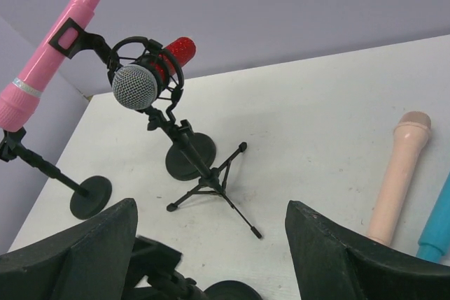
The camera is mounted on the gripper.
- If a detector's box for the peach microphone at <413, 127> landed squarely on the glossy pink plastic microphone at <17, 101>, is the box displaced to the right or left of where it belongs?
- left
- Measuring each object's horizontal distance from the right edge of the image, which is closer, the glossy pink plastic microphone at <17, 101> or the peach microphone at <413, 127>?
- the peach microphone
